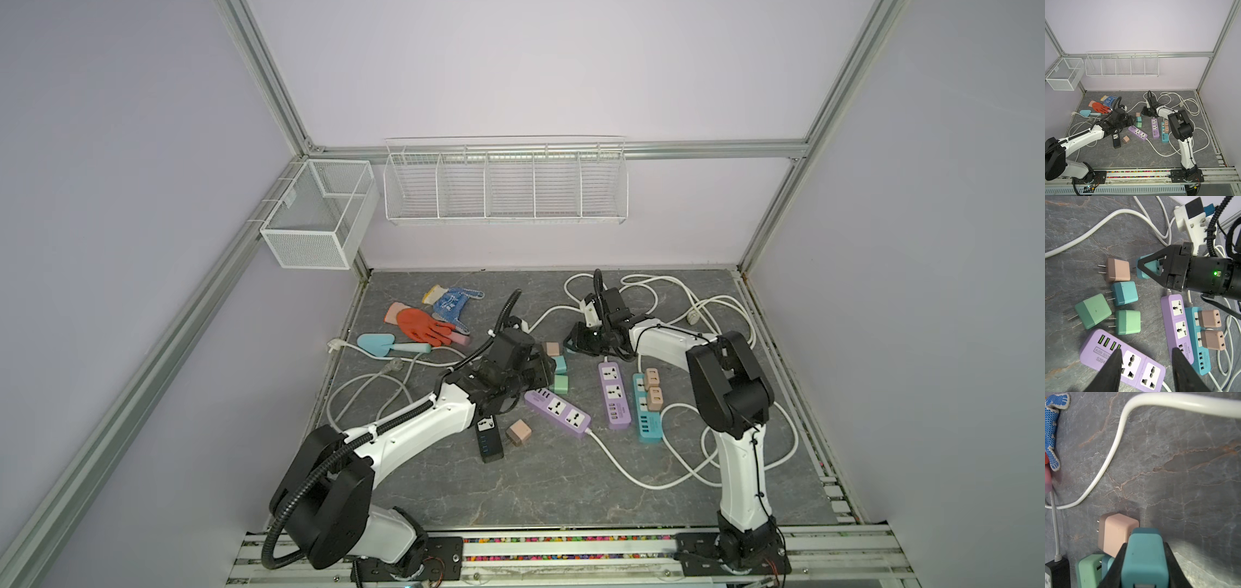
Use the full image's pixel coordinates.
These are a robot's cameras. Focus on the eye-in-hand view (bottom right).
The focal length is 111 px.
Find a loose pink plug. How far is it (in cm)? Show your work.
Position in the image: (1119, 533)
Edges: (1100, 548), (1124, 515)
Size in pixels = √((1124 − 1100)² + (548 − 515)²) = 41 px
Actual size ≈ 4.8 cm
Depth = focal length × actual size ÷ size in pixels = 111 × 4.8 ÷ 41 = 13.0 cm
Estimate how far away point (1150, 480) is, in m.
0.128
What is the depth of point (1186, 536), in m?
0.106
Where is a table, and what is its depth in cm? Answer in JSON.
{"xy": [1206, 477], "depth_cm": 9.7}
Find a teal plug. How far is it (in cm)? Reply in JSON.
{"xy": [1145, 563], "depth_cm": 6.0}
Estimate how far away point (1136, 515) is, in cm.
13.9
